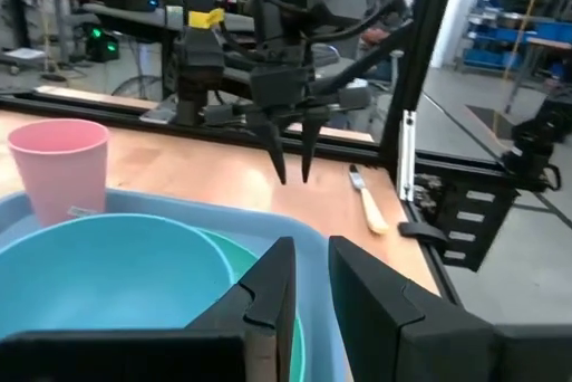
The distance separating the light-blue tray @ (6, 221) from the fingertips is 38.6 cm.
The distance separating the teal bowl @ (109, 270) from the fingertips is 20.6 cm.
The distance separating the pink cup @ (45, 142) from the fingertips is 34.8 cm.
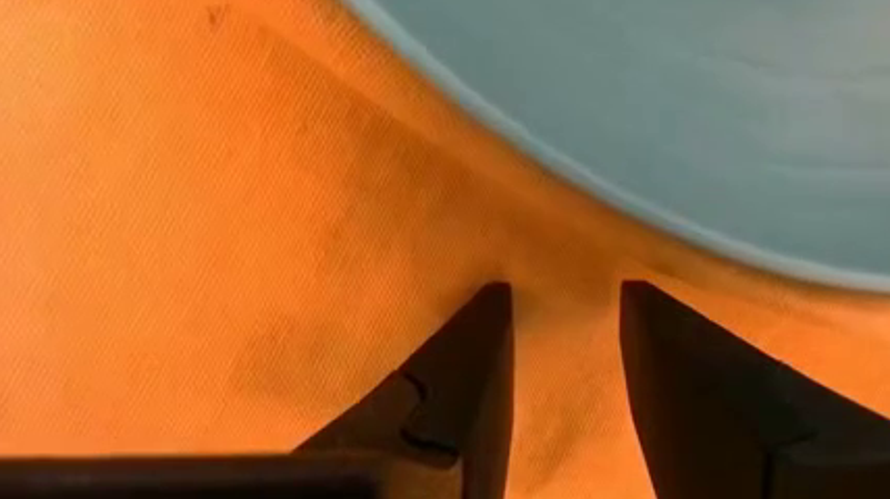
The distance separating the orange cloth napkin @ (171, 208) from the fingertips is 6.0 cm.
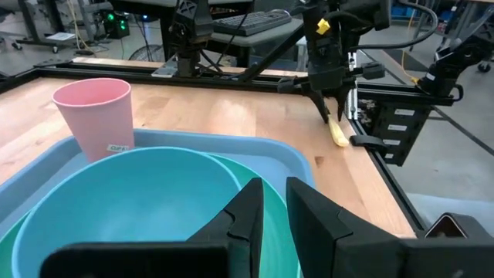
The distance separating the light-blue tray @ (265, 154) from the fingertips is 27.4 cm.
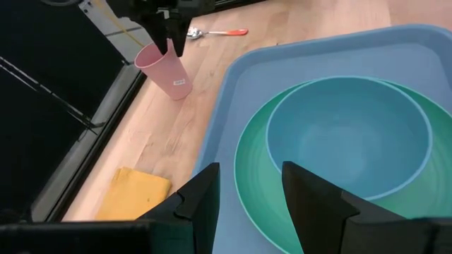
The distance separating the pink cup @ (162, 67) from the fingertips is 36.3 cm.
